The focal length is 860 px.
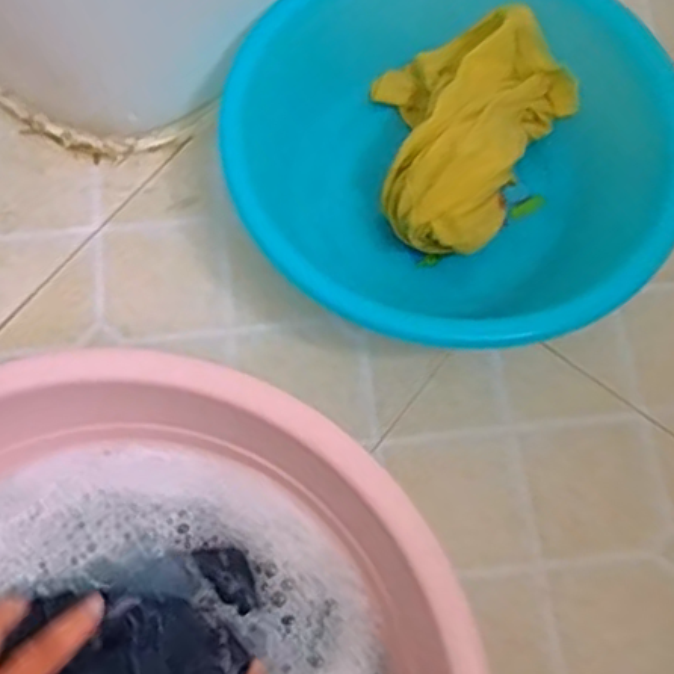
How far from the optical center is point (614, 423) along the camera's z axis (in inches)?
27.18

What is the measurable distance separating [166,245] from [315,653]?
14.60 inches

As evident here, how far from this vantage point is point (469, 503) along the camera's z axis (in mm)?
668

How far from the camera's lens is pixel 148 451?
0.558 metres

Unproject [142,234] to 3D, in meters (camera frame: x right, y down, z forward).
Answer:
(-0.169, -0.089, 0.738)

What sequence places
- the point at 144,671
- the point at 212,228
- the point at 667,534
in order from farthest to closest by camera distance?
the point at 212,228, the point at 667,534, the point at 144,671

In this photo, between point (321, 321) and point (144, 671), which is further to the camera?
point (321, 321)

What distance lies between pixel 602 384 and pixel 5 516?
0.461 metres

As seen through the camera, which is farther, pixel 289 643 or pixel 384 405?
pixel 384 405

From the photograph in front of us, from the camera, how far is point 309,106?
73.7cm

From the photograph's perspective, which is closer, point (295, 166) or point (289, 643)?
point (289, 643)

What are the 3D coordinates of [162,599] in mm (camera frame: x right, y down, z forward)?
(-108, 161, 527)

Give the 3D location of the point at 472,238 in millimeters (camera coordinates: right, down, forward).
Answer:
(106, -78, 677)

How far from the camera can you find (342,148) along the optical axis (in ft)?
2.478

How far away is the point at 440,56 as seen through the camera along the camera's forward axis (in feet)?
2.526

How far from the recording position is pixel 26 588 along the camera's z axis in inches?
20.65

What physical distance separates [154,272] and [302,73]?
21.5 centimetres

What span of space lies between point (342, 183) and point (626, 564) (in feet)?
1.251

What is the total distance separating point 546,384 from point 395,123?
28.3 centimetres

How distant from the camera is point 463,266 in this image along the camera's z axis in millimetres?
748

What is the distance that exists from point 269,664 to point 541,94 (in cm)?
52.1

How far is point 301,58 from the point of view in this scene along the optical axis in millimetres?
735

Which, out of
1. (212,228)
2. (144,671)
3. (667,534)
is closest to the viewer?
(144,671)
